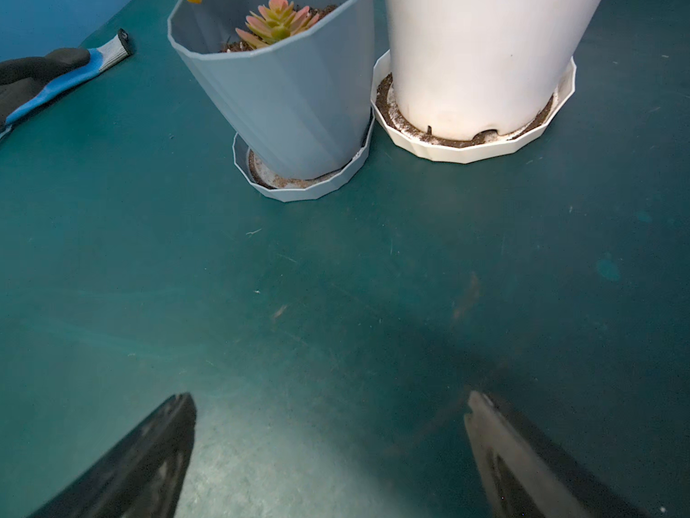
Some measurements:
Depth to the succulent at pixel x=278, y=22, please.
A: 21.5 centimetres
B: 11.6 centimetres
Answer:
A
Checking: how far is the blue-grey pot at pixel x=286, y=105 from my camera right now?
A: 19.7 centimetres
B: 38.0 centimetres
Answer:
A
What distance separates pixel x=202, y=236 from the camera?
A: 52.9 centimetres
B: 28.1 centimetres
Answer:
B
From the succulent at pixel x=278, y=22, how far is the blue-grey pot at pixel x=286, y=105?
A: 30.0 centimetres
B: 14.4 centimetres
C: 7.0 centimetres
D: 3.4 centimetres
Answer:
C
